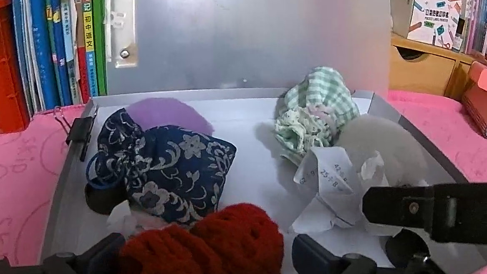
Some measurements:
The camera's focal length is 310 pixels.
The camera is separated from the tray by 29.2 cm.
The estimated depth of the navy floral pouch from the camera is 19.2 cm.
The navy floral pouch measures 8.5 cm across.
